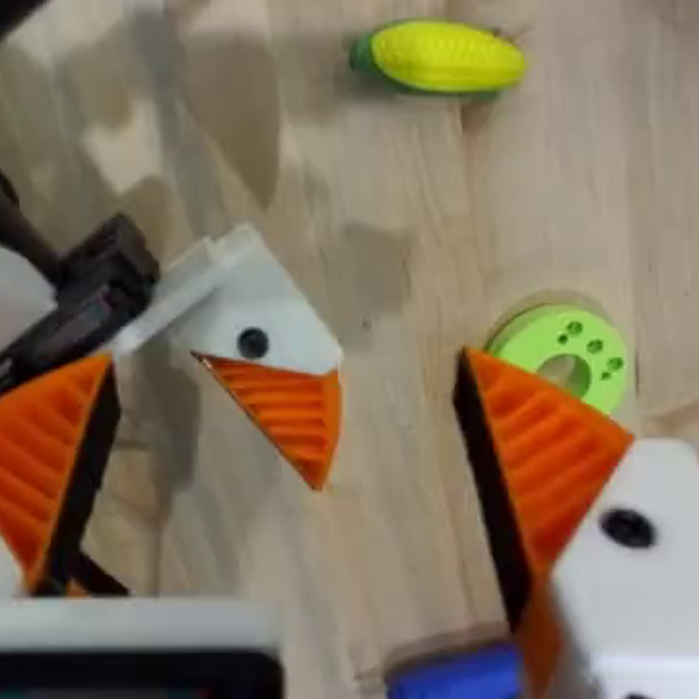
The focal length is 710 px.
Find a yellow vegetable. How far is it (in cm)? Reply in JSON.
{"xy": [445, 55], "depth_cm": 34.4}
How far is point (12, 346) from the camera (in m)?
0.206
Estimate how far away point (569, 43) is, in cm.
38.0
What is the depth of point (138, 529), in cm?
46.1
